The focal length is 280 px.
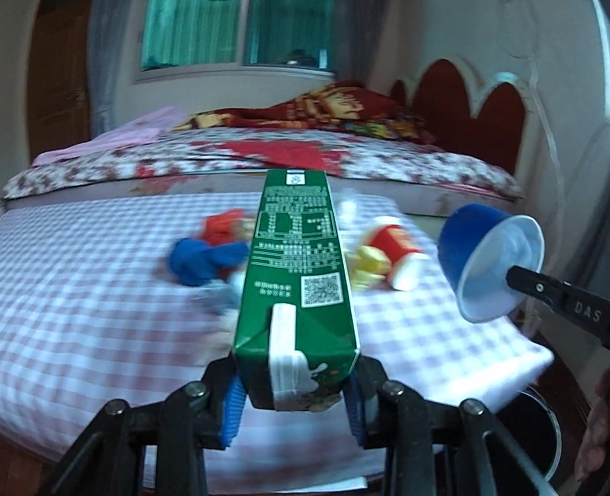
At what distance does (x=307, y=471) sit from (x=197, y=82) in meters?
2.233

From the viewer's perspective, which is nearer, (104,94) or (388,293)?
(388,293)

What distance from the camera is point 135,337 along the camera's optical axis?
0.736 feet

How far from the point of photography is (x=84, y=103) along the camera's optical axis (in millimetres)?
1425

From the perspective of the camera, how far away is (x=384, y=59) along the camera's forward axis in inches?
70.78

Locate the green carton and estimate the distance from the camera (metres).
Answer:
(297, 283), 0.099 metres

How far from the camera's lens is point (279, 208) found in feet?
0.445

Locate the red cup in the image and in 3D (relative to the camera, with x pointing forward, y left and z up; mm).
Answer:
(396, 252), at (317, -109, -4)

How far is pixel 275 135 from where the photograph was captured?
952 mm

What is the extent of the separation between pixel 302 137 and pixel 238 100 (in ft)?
3.974

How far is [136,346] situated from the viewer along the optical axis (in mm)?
215

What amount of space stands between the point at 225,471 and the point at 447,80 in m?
1.787

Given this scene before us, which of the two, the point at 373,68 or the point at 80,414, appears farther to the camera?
the point at 373,68

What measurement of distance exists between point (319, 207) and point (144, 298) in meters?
0.250

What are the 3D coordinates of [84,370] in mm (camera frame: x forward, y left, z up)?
(174, 203, -109)

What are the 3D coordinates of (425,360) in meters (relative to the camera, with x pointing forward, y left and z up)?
(0.230, -0.116, -0.106)

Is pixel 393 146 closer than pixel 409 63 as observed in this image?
Yes

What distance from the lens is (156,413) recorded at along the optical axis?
0.060 m

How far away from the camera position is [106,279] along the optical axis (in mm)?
295
